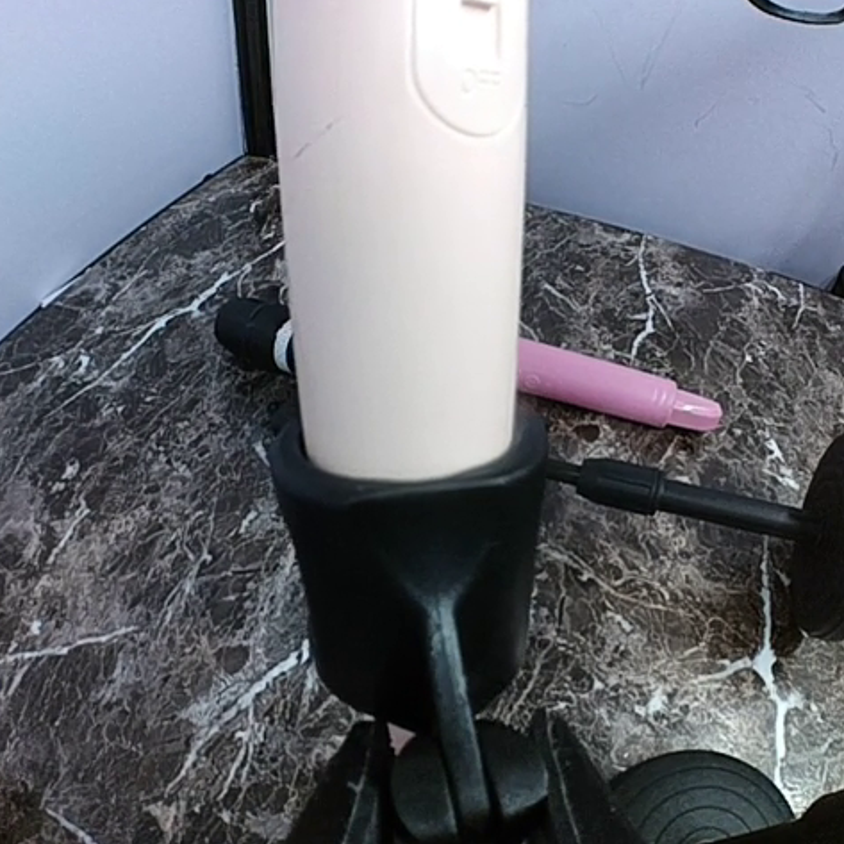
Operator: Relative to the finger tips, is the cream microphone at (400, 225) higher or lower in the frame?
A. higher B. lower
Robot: A.
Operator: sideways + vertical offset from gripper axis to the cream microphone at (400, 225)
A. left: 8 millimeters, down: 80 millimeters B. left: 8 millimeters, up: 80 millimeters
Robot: B.
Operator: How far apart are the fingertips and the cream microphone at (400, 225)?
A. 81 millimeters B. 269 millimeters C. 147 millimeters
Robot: A.
